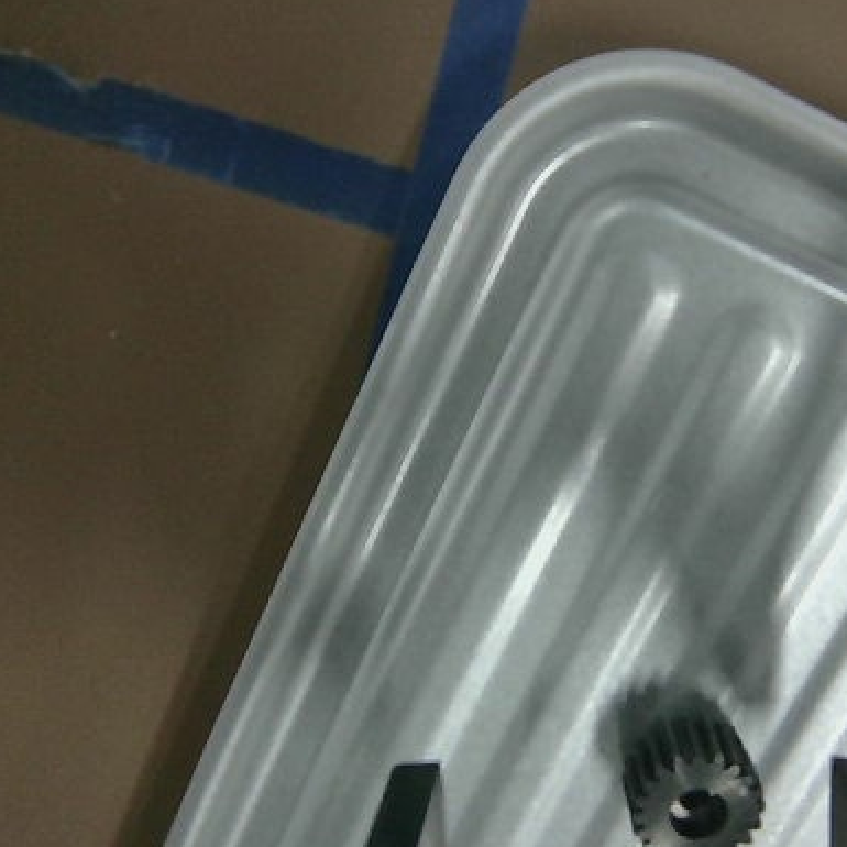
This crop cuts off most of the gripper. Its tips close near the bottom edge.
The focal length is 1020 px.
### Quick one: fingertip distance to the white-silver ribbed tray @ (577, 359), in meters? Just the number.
0.071

